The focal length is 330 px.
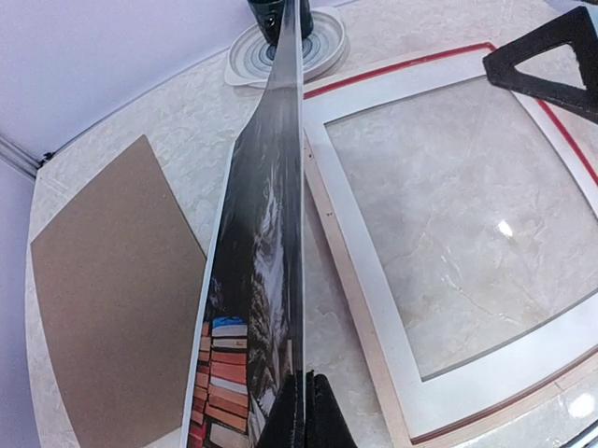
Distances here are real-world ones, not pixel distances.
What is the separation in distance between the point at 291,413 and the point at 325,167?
32.3cm

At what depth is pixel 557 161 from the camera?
304 mm

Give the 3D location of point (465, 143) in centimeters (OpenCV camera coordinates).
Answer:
(19.2, -9.4, 34.3)

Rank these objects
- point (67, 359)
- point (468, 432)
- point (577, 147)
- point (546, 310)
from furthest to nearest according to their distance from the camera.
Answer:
1. point (67, 359)
2. point (577, 147)
3. point (546, 310)
4. point (468, 432)

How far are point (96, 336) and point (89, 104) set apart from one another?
0.451m

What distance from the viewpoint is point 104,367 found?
1.103 feet

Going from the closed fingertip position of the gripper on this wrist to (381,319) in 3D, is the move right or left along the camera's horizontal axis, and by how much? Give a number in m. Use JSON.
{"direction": "right", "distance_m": 0.075}

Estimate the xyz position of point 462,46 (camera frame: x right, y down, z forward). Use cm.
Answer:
(24.5, -26.7, 40.4)

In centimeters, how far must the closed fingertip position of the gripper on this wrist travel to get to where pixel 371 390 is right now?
21.2

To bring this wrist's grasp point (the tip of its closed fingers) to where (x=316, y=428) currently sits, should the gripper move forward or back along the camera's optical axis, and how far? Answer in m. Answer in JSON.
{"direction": "back", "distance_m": 0.030}

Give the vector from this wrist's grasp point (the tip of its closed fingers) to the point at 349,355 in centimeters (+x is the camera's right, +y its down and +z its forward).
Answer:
(4.5, 7.1, 19.4)

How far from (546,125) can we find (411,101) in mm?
183

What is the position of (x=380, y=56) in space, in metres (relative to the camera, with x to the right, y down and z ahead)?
(0.118, -0.244, 0.428)

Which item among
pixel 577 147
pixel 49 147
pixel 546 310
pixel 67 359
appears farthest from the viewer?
pixel 49 147

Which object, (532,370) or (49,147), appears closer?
(532,370)

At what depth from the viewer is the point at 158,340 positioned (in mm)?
335

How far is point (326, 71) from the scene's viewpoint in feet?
1.428

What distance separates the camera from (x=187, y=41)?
0.507 metres

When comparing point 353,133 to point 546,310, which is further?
point 353,133

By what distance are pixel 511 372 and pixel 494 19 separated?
1.762 ft

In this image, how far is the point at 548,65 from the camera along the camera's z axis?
359 millimetres

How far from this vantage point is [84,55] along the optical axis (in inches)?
17.50

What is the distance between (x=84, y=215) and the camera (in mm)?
446

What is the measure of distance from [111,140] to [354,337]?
19.84 inches

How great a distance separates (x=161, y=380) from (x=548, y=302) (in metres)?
0.412

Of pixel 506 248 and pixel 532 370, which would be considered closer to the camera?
pixel 532 370

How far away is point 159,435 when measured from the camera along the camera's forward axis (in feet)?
0.947
